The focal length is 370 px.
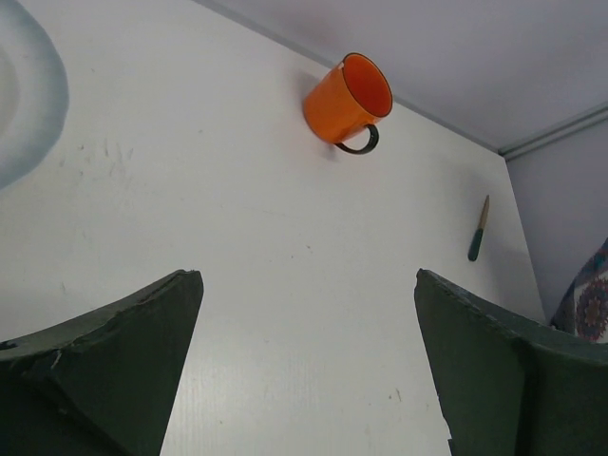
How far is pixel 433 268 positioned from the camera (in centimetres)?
57.7

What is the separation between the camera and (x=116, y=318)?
0.092 meters

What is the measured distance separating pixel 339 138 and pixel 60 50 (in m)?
0.315

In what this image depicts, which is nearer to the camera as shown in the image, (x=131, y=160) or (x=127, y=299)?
(x=127, y=299)

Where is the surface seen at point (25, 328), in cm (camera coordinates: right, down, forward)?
(-19.8, 6.8, 26.1)

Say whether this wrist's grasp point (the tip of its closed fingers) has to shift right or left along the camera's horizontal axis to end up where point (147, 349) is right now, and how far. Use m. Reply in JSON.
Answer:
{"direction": "left", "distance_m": 0.044}

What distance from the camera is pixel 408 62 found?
584 mm

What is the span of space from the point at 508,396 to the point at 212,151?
36.9 cm

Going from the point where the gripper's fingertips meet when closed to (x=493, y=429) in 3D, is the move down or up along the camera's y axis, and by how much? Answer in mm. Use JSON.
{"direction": "down", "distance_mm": 27}

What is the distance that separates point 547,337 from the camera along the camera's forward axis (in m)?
0.079

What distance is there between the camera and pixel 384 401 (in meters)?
0.441

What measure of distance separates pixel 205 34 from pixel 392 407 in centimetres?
49.8

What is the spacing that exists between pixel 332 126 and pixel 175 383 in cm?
40.9

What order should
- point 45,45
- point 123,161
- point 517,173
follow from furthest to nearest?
1. point 517,173
2. point 123,161
3. point 45,45

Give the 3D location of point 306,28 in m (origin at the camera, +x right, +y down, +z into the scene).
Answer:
(0.003, -0.281, 0.513)

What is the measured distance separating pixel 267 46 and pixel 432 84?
304mm

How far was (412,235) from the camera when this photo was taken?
57.0 cm

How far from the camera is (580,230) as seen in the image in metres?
0.763

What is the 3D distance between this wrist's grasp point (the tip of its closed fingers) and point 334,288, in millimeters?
302

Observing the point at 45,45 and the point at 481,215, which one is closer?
the point at 45,45

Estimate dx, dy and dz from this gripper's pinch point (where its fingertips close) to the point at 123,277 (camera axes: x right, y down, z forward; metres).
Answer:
(-0.151, 0.020, 0.159)

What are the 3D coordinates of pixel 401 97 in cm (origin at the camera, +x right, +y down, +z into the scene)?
(17.4, -24.1, 66.5)

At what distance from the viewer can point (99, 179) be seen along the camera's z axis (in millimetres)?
319

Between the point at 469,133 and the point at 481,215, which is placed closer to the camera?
the point at 481,215

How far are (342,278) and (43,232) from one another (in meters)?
0.308

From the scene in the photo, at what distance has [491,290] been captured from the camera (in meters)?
0.669

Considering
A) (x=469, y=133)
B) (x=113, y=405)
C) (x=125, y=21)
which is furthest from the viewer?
(x=469, y=133)
